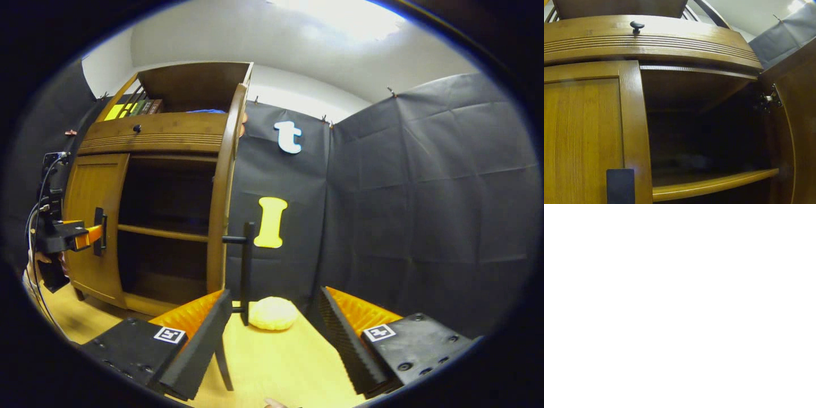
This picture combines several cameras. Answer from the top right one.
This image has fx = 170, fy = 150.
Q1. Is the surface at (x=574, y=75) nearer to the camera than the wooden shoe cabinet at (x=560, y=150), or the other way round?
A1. The wooden shoe cabinet at (x=560, y=150).

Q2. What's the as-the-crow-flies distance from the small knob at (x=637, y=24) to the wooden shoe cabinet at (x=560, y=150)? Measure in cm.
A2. 27.1 cm.

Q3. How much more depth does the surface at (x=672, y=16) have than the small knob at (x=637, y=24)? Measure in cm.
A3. 50.0 cm.

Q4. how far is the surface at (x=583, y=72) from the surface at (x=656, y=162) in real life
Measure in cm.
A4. 43.3 cm.

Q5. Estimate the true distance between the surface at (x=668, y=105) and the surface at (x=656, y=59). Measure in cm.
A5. 26.7 cm.

